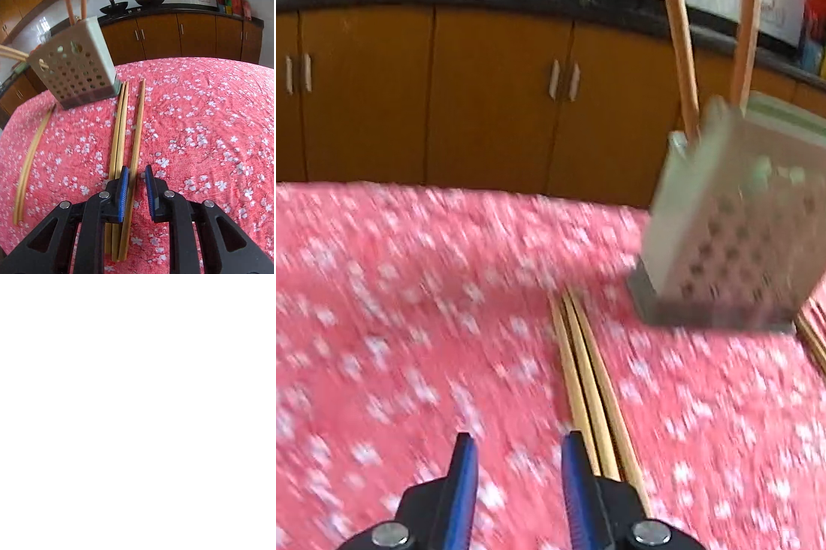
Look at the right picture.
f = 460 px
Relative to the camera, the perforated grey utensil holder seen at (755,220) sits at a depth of 24 centimetres.
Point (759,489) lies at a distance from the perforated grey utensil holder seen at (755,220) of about 14 centimetres.
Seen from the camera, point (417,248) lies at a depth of 30 centimetres.
